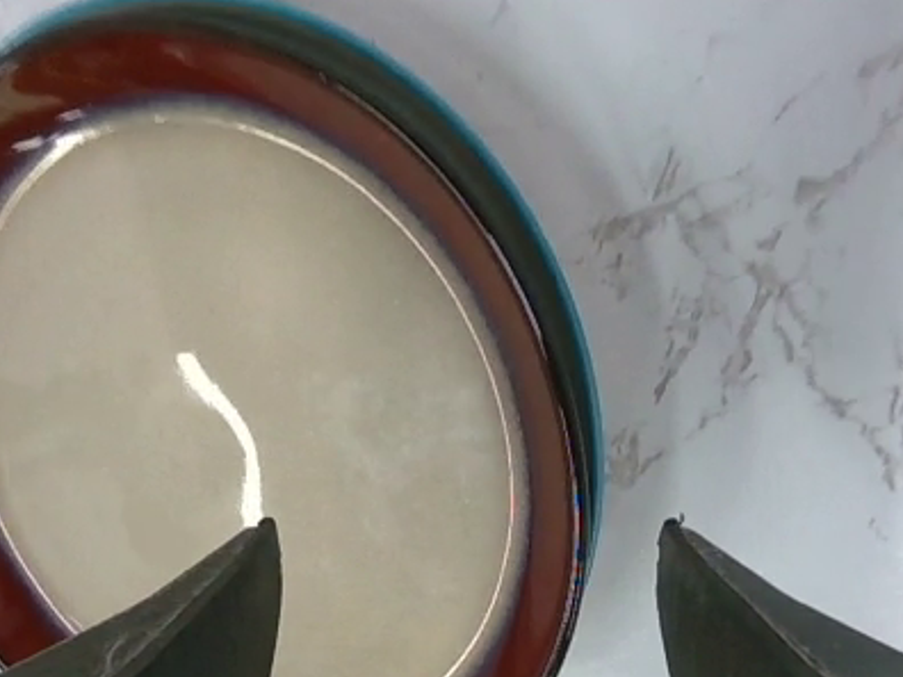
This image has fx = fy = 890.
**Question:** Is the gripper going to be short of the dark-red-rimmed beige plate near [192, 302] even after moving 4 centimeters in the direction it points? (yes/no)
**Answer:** yes

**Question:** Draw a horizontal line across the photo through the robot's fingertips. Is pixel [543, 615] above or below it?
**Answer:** below

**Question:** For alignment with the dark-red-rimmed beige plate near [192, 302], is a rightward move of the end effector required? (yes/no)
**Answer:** no

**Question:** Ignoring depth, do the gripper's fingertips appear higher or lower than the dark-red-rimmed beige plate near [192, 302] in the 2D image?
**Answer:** lower

